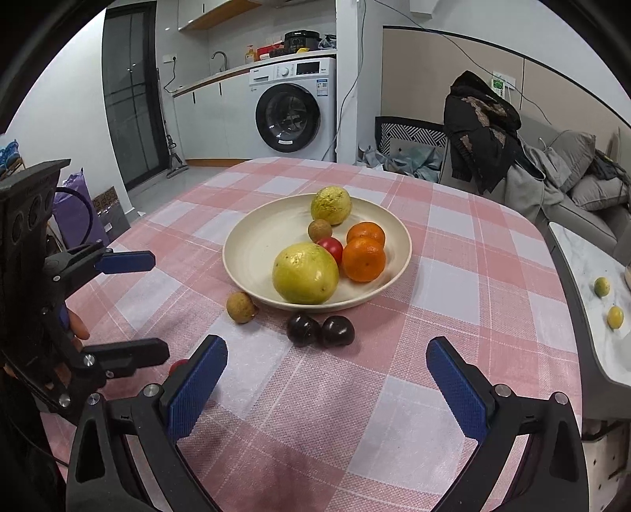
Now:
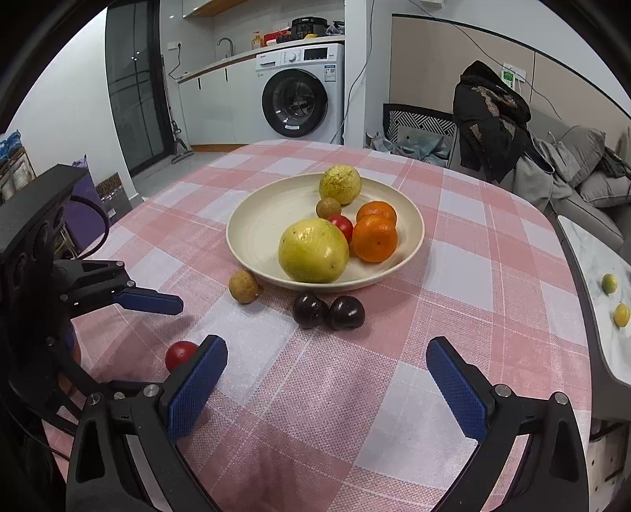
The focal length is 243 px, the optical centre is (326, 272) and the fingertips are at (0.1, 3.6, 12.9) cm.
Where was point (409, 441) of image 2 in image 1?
[398, 449]
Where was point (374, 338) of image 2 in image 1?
[364, 355]
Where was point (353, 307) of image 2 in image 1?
[343, 326]
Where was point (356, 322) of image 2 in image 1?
[347, 340]
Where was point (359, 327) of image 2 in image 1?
[349, 344]
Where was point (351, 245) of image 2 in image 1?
[341, 266]
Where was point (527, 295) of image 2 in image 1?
[515, 307]
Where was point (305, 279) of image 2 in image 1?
[298, 300]
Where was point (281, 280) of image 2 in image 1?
[275, 302]
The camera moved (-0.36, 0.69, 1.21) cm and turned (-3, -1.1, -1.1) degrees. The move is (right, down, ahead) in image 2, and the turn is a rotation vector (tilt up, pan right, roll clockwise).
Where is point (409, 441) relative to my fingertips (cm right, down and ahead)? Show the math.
In image 1: (398, 449)
Lens distortion: too large to triangulate
Estimated depth ≈ 11.7 cm
Right of the camera ≈ 5.2 cm
Down from the camera ≈ 10.6 cm
From the fingertips = (right, down, depth) − fingertips = (5.2, 10.6, 11.7) − (0.1, 3.6, 12.9) = (5.1, 7.0, -1.2) cm
Between the fingers? no
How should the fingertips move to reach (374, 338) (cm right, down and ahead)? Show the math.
In image 1: (364, 355)
Lens distortion: small
Corrected for the turn = (364, 355) rotated by (3, 1.1, 1.1) degrees = (367, 342)
Parallax in x = 367 − 374 = -7 px, too small to triangulate
Estimated depth ≈ 17.2 cm
Right of the camera ≈ 3.5 cm
Down from the camera ≈ 4.9 cm
From the fingertips = (right, down, depth) − fingertips = (3.5, 4.9, 17.2) − (0.1, 3.6, 12.9) = (3.4, 1.3, 4.3) cm
Between the fingers? no
